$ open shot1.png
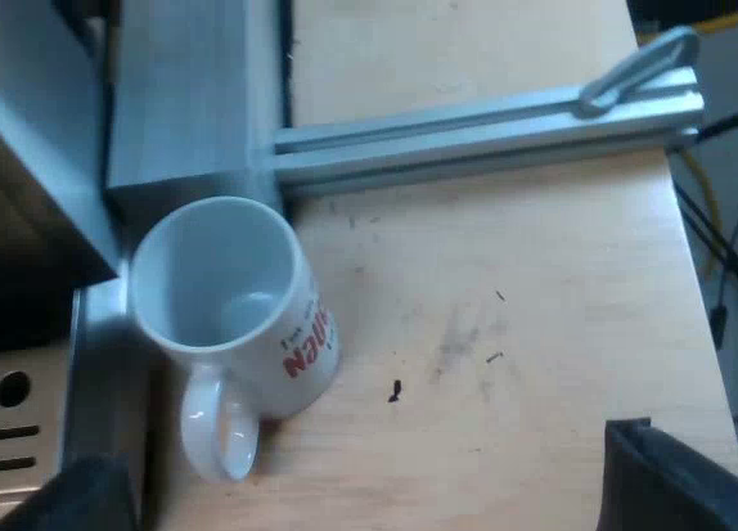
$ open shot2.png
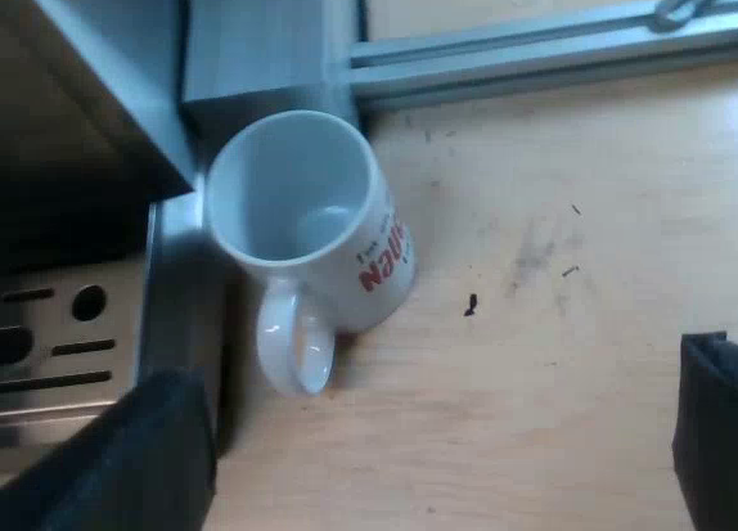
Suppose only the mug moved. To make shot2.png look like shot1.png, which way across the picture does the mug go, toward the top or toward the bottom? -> Toward the bottom.
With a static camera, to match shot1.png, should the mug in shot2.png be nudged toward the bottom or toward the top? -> Toward the bottom.
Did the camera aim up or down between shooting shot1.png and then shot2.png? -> Down.
